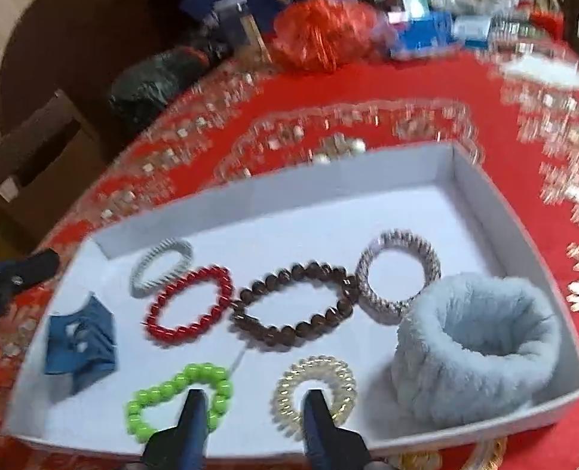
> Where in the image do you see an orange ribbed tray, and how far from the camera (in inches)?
I don't see an orange ribbed tray.
> How much extra depth does the white tray at (453, 171) have over the spot at pixel (407, 325), in inches? A rough figure will do. Reply in plain English.
Taking the spot at pixel (407, 325) as the reference, the white tray at (453, 171) is farther away by 6 in.
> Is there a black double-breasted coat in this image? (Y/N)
N.
> Depth estimate for the spot at pixel (377, 219), please. (in inches) A rough figure will do. Reply in plain English.
The photo places the spot at pixel (377, 219) at a depth of 11 in.
